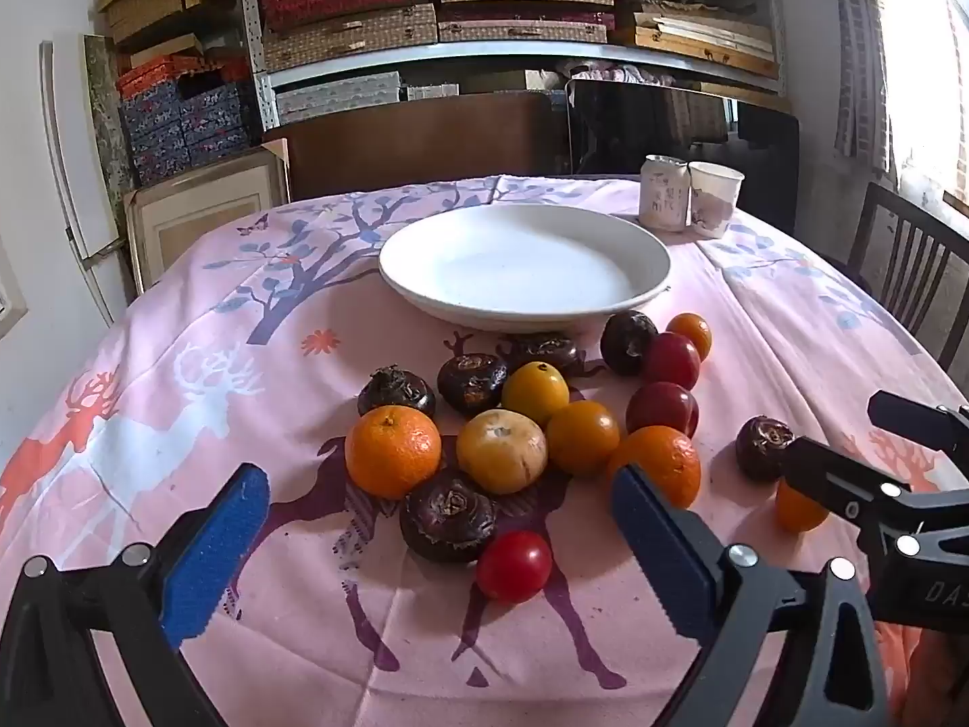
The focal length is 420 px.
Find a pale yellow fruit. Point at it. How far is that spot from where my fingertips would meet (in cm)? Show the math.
Where the fingertips would meet: at (437, 460), depth: about 13.1 cm
Pale yellow fruit: at (501, 450), depth: about 17.9 cm
Ahead = object depth - fingertip depth = 17.9 - 13.1 = 4.8 cm
Right of the fingertips: about 2.8 cm
Down from the fingertips: about 0.9 cm
Total distance = sqrt(ahead^2 + right^2 + down^2) = sqrt(4.8^2 + 2.8^2 + 0.9^2) = 5.6 cm
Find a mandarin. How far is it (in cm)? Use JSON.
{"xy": [394, 450], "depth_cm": 17.9}
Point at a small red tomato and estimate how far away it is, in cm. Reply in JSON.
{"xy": [514, 567], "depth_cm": 13.7}
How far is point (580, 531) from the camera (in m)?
0.170
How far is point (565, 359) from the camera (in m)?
0.240
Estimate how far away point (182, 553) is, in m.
0.065
